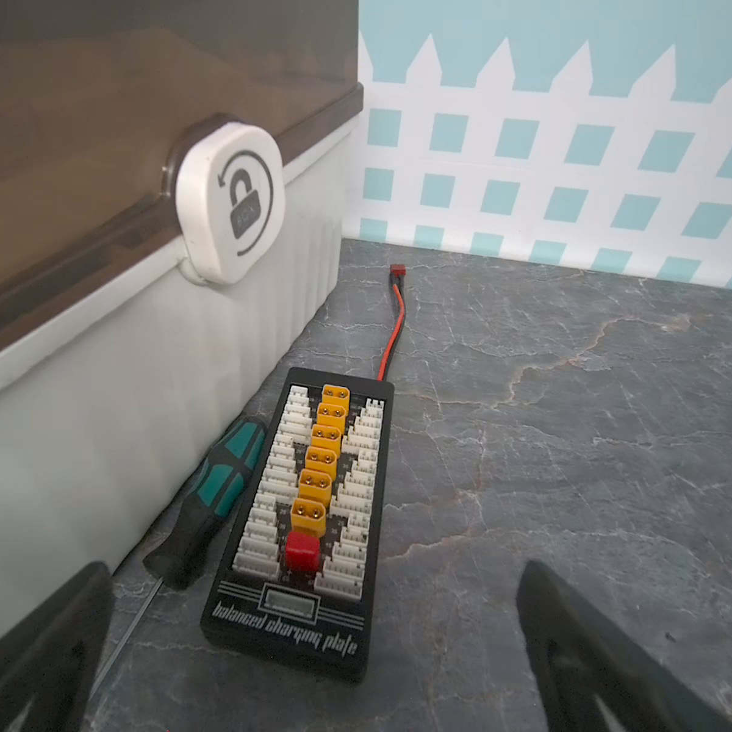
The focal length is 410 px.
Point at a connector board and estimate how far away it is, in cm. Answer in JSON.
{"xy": [288, 608], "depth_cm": 16.4}
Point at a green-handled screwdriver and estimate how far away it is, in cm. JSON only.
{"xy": [174, 562], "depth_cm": 17.4}
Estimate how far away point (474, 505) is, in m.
0.215
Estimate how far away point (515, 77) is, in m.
0.341
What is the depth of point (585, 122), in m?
0.349
